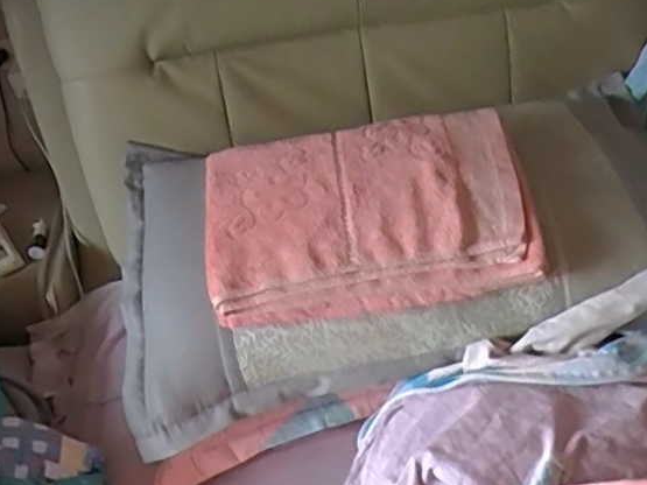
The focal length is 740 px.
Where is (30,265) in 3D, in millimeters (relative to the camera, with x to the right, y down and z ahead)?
(-490, 38, 1245)

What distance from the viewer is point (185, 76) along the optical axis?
1.04 m

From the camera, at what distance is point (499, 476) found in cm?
68.8

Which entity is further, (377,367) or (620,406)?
(377,367)

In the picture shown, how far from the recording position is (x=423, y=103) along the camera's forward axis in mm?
1090

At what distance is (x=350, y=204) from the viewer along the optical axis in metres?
0.81

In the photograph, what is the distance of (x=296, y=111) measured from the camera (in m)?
1.11

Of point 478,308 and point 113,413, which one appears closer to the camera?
point 478,308

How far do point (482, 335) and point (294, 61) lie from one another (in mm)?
488

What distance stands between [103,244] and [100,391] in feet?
1.06

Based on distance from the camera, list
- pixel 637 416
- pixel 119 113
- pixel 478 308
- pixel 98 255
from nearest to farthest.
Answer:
1. pixel 637 416
2. pixel 478 308
3. pixel 119 113
4. pixel 98 255

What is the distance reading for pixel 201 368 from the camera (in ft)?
2.74

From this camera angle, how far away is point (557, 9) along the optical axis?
1.05 meters

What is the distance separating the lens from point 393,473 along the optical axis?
0.74m

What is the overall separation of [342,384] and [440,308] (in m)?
0.14

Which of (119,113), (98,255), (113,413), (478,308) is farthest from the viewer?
(98,255)

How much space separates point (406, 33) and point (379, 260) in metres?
0.43

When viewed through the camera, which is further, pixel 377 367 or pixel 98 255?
pixel 98 255

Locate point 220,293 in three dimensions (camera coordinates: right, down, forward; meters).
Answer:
(-0.107, 0.053, 0.772)

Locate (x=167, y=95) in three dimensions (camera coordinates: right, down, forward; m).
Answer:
(-0.227, -0.215, 1.077)

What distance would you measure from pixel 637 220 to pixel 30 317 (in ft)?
3.19

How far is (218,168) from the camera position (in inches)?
34.43

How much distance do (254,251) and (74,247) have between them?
2.236 feet
